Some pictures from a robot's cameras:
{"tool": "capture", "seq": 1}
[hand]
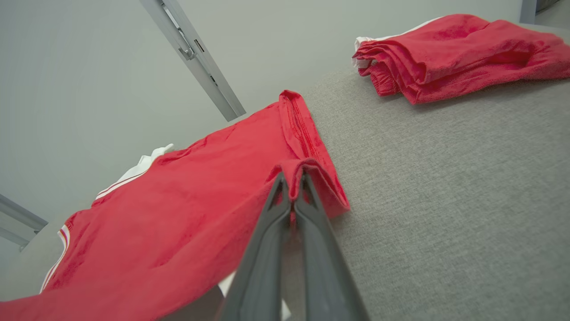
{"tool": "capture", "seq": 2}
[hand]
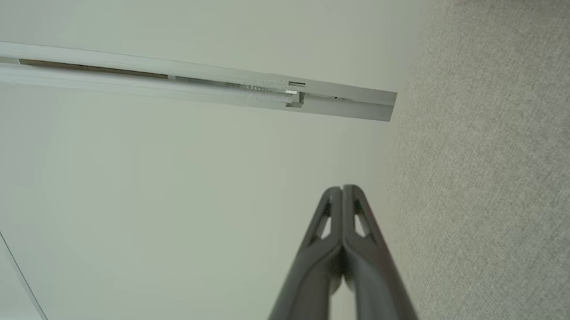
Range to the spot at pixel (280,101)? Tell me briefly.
Around 74 cm.

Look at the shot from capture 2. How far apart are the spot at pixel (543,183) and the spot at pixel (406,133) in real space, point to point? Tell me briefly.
Best guess: 20 cm.

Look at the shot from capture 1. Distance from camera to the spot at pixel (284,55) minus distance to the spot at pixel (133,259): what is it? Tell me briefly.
42 cm, approximately.

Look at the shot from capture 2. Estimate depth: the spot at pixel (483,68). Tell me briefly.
Maybe 21 cm.

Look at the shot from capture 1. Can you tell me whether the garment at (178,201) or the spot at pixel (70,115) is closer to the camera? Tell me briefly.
The garment at (178,201), by the look of it.

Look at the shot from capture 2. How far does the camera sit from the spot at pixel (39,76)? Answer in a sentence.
The spot at pixel (39,76) sits about 72 cm away.

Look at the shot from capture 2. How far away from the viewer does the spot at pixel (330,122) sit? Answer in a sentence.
The spot at pixel (330,122) sits about 76 cm away.

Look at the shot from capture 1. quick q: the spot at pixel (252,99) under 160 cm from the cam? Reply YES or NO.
YES.

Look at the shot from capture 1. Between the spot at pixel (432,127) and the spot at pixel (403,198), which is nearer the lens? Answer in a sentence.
It's the spot at pixel (403,198).

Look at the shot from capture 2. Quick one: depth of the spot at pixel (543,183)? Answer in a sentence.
I'd say 15 cm.

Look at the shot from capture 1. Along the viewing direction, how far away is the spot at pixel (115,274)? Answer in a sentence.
It's roughly 21 cm from the lens.

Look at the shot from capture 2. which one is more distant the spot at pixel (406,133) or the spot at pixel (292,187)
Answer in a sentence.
The spot at pixel (292,187) is further.

